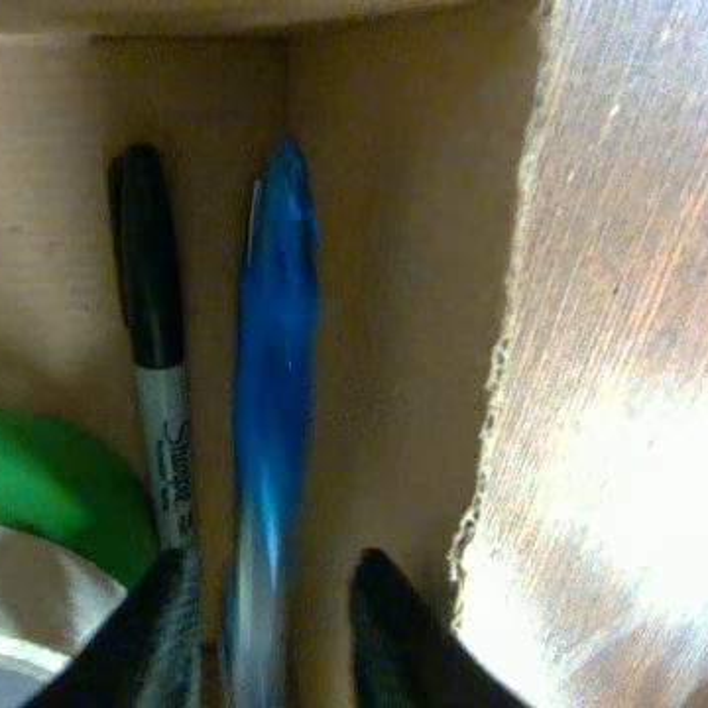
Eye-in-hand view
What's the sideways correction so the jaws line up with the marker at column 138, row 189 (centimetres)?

left by 3.2 cm

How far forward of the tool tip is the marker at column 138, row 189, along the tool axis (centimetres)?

7.3 cm

